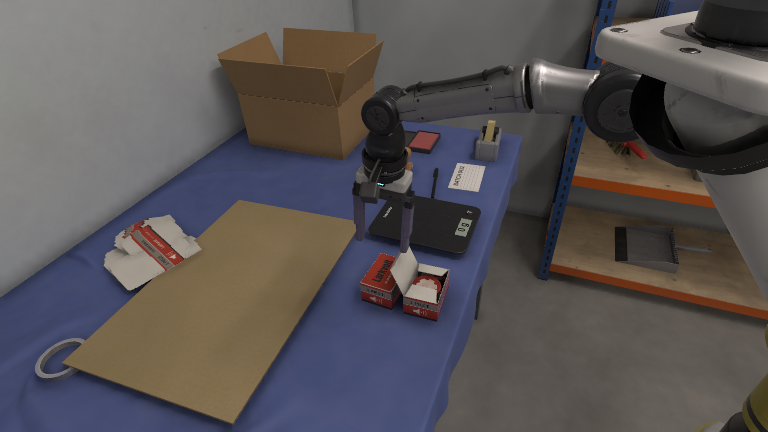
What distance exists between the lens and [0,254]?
0.852m

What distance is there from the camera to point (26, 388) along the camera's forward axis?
691 millimetres

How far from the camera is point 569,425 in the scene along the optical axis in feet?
4.487

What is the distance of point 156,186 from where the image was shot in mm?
1164

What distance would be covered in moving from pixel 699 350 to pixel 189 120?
6.079 feet

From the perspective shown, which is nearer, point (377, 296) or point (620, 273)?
point (377, 296)

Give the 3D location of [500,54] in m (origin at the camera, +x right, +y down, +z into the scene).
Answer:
(0.488, -0.677, 1.842)

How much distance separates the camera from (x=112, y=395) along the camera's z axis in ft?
2.242

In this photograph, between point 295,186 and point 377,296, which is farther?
point 295,186

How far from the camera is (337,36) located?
1.329 m

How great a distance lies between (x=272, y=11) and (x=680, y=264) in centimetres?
181.8

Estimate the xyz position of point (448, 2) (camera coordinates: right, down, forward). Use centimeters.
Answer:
(26.5, -87.6, 180.3)

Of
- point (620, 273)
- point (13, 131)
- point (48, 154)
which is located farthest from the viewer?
point (620, 273)

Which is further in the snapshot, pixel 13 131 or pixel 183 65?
pixel 183 65

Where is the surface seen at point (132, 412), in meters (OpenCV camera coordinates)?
(-0.377, 0.295, 0.659)

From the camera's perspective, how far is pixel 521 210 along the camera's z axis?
2.237m

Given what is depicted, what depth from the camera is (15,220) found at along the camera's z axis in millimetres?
865

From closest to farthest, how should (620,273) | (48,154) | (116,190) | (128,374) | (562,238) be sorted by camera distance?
(128,374), (48,154), (116,190), (620,273), (562,238)

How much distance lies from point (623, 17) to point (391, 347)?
1.539 meters

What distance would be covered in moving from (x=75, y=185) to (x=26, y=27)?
1.045 ft

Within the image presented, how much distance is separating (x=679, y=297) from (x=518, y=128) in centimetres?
93.2

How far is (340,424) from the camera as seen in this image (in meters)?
0.631

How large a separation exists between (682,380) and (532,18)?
141.1cm
